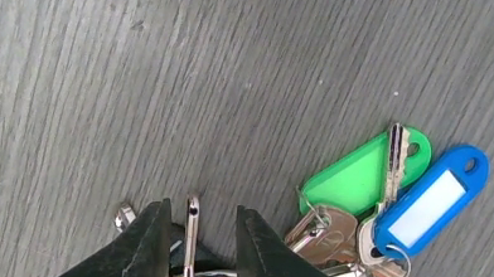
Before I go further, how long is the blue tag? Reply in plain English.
About 48 mm, I think.
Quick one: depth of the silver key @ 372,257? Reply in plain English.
177 mm from the camera.
